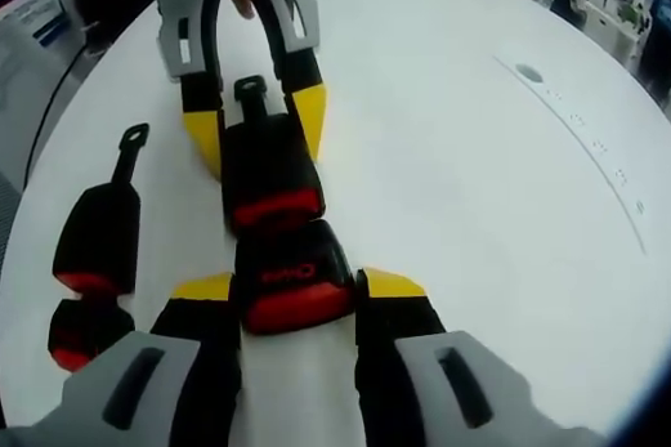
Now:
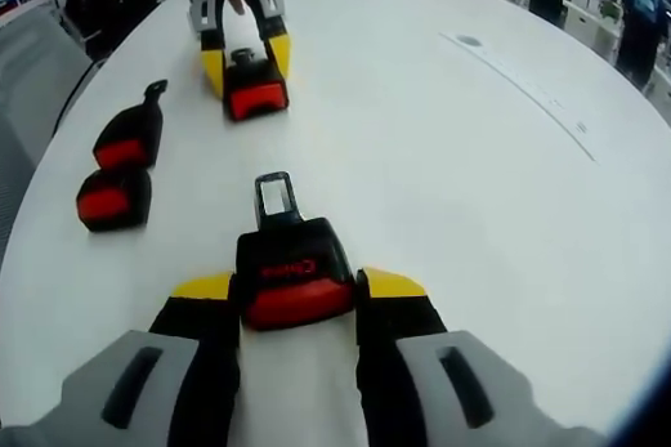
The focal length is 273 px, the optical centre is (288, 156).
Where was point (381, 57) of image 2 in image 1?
[432, 94]
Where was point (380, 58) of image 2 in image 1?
[431, 96]
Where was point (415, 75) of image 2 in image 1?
[478, 129]
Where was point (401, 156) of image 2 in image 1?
[464, 291]
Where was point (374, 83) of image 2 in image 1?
[428, 145]
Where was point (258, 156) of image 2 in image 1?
hidden
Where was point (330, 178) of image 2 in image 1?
hidden
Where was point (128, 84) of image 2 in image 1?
[104, 115]
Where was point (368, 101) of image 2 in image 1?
[424, 182]
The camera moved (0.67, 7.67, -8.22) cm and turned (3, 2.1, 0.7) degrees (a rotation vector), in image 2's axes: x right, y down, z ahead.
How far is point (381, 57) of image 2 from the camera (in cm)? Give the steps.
Same point in image 1: (432, 94)
Lens distortion: too large to triangulate
Estimated depth ≈ 31.2 cm
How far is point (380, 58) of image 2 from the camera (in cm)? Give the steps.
Same point in image 1: (431, 96)
Lens distortion: too large to triangulate
Estimated depth ≈ 30.8 cm
